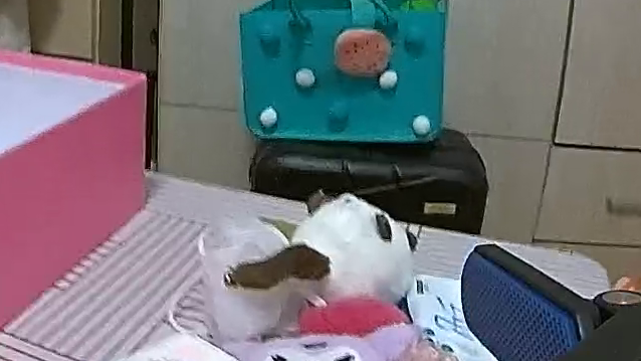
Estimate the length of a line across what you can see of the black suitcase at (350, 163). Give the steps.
True size ≈ 34.0 cm
Edges: (256, 149), (488, 185)
Apparent size = √((488 - 256)² + (185 - 149)²) = 235 px
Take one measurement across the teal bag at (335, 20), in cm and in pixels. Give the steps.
True size ≈ 29.2 cm
Edges: (239, 17), (446, 24)
Apparent size = √((446 - 239)² + (24 - 17)²) = 207 px
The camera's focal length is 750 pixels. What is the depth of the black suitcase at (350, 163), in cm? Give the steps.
Depth = focal length · true size / apparent size = 750 · 34.0 / 235 = 108.5 cm
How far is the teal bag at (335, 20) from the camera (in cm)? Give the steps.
Depth = focal length · true size / apparent size = 750 · 29.2 / 207 = 105.8 cm
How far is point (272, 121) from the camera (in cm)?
109.4
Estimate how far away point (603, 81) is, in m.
1.143
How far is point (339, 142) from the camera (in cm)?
108.7
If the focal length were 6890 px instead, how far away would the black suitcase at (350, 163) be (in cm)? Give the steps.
Depth = focal length · true size / apparent size = 6890 · 34.0 / 235 = 996.9 cm
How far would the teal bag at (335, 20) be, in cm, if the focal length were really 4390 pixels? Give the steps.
Depth = focal length · true size / apparent size = 4390 · 29.2 / 207 = 619.3 cm
